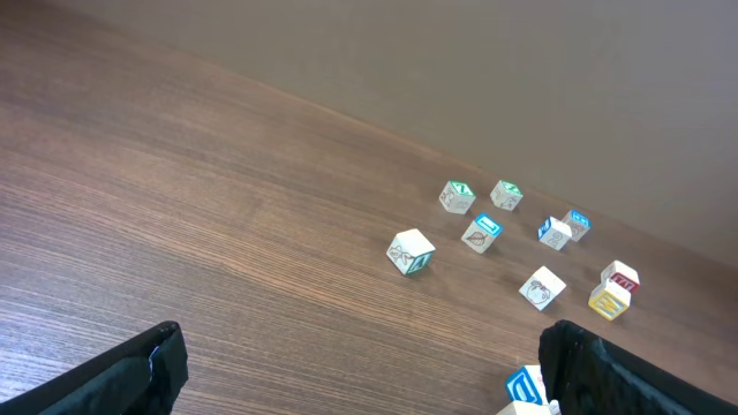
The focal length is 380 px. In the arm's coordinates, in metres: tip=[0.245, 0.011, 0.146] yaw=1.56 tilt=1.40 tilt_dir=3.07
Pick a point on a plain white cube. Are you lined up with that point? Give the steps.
Plain white cube: at (544, 286)
Spot straight below the gripper: below the picture
Gap right in the picture ≈ 0.246 m
Gap up in the picture ≈ 0.212 m
Picture right, in the arm's axes = (cos(yaw), sin(yaw)) = (cos(1.56), sin(1.56)) = (0.011, 1.000)
Picture up, in the arm's axes = (-sin(yaw), cos(yaw)) = (-1.000, 0.011)
Move = gap right × picture right + gap up × picture up = 0.246 × (0.011, 1.000) + 0.212 × (-1.000, 0.011) = (-0.209, 0.248) m
New position = tip + move = (0.245, 0.011) + (-0.209, 0.248) = (0.036, 0.259) m
Length of the move = √((-0.209)² + 0.248²) = 0.324 m
Lined up (within 0.02 m)? 0.324 ≥ 0.02, so no
